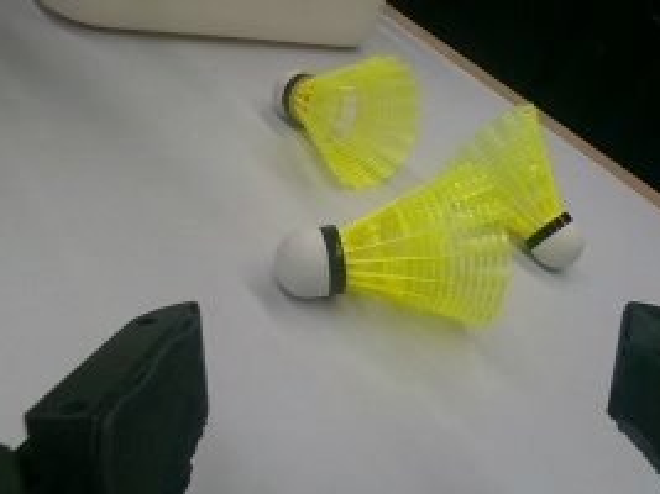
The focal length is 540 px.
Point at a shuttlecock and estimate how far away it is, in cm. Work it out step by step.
Position in the image: (352, 104)
Edge pixels: (341, 71), (362, 185)
Size in pixels = sqrt((362 - 341)^2 + (185 - 71)^2) = 116 px
Real size ≈ 5.8 cm
Distance from the camera = focal length * real size / size in pixels = 540 * 5.8 / 116 = 27.0 cm
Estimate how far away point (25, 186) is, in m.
0.20
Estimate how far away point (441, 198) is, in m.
0.20
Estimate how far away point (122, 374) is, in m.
0.07
